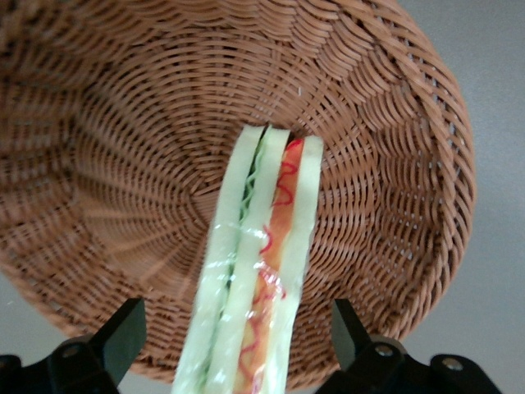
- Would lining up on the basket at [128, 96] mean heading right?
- no
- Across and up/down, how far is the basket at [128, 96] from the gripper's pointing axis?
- left: 72 mm, then up: 110 mm
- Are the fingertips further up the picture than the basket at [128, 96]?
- no
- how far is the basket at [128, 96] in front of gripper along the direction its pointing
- 52 mm
